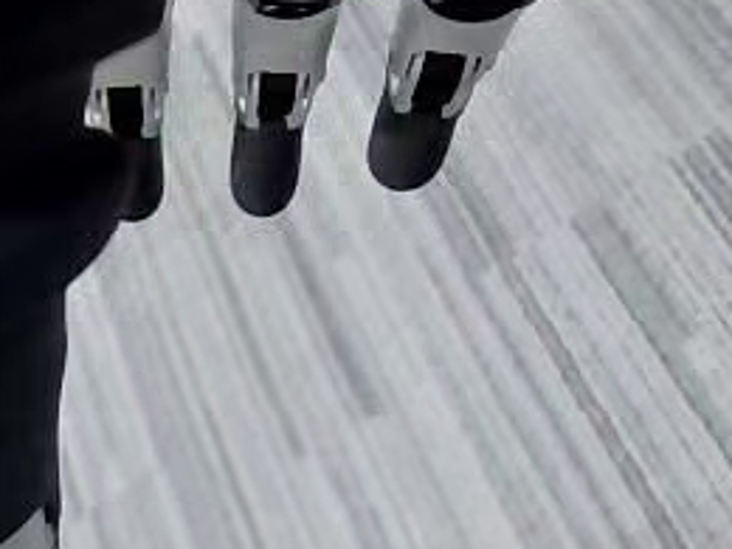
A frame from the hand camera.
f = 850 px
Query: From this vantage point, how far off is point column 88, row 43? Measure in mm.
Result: 55 millimeters
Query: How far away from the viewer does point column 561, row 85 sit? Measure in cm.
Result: 72.8 centimeters
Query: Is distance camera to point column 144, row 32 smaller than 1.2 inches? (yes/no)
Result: no
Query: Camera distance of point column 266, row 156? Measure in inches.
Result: 7.1 inches
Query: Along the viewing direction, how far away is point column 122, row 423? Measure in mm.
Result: 814 millimeters
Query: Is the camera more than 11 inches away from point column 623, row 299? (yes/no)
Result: yes
